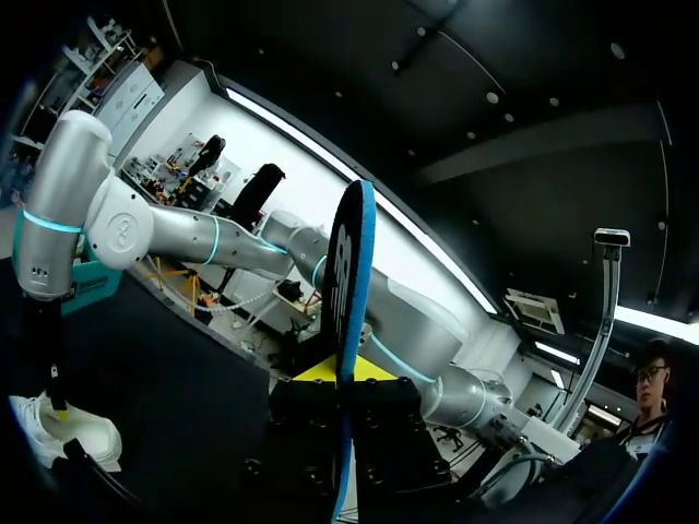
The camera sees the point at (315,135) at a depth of 265.3 centimeters.
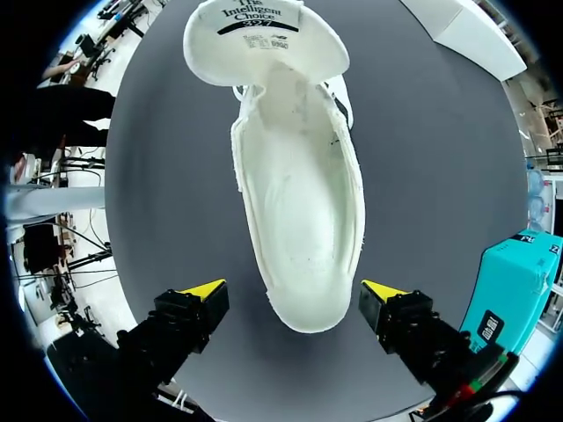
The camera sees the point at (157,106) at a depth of 19.3 centimeters.
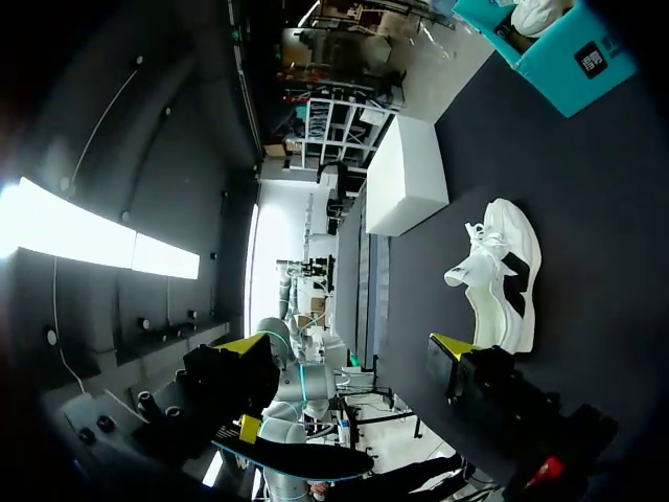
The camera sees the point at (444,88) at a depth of 163.3 centimeters.
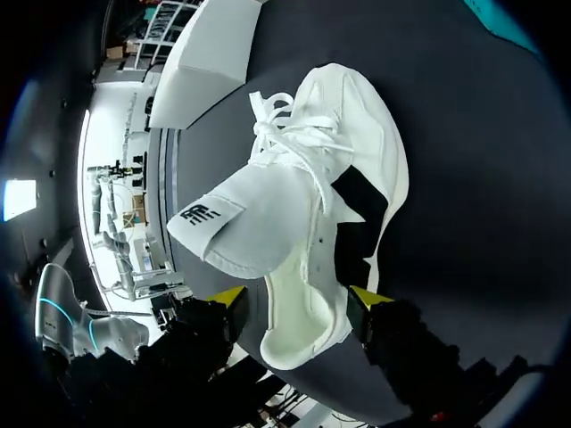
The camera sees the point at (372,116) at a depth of 12.1 centimeters.
